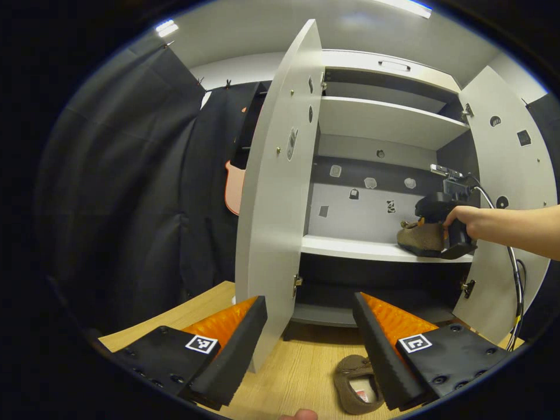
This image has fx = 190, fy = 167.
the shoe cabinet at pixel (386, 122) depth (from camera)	18.9 inches.
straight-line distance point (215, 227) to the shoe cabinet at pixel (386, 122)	38.2 inches.
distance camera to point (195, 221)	37.5 inches.
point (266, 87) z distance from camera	36.9 inches.
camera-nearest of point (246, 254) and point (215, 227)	Point (246, 254).
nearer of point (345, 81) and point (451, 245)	Point (451, 245).
